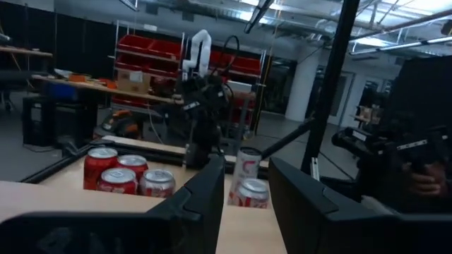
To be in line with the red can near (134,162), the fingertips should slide 197 mm to the left.
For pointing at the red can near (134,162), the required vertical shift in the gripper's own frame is down.
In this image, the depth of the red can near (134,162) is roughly 455 mm.
